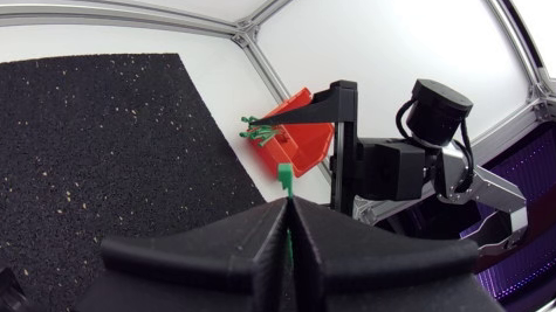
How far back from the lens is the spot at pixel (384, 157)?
~211 mm
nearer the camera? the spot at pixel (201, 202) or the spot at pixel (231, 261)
The spot at pixel (231, 261)
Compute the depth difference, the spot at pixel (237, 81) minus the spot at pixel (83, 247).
~470 mm
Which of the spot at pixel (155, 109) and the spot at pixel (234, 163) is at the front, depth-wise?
The spot at pixel (155, 109)
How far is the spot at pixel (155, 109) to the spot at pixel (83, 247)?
~244 mm
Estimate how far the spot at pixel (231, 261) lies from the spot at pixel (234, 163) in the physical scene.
~455 mm
